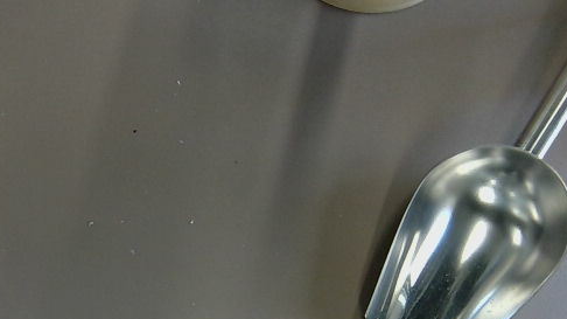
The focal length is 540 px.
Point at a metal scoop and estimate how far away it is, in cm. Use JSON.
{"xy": [483, 234], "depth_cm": 33.5}
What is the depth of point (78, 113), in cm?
35.4
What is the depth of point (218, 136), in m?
0.358
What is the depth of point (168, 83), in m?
0.358
